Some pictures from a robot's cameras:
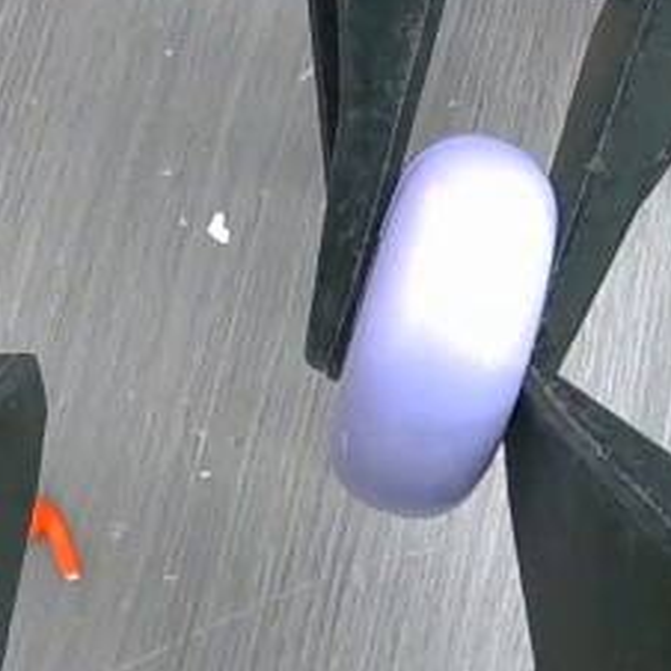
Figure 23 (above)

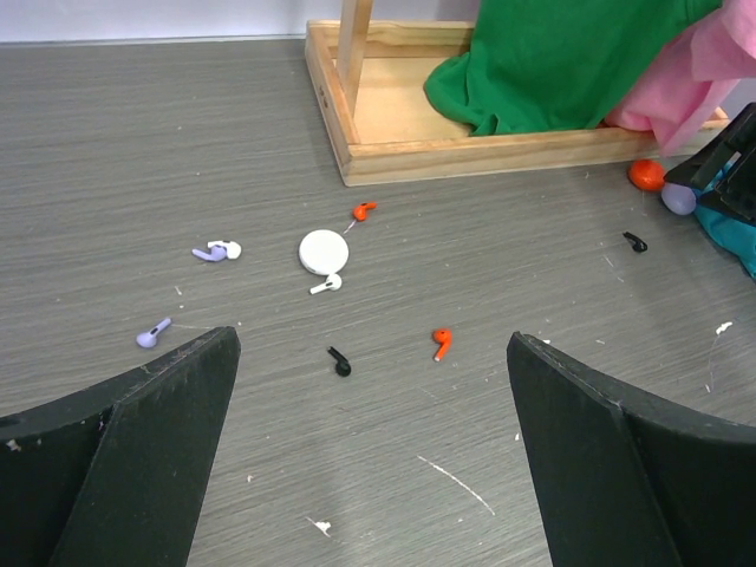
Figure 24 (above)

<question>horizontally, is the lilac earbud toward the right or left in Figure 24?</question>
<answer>left</answer>
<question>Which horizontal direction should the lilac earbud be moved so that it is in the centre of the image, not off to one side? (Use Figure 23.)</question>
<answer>left</answer>
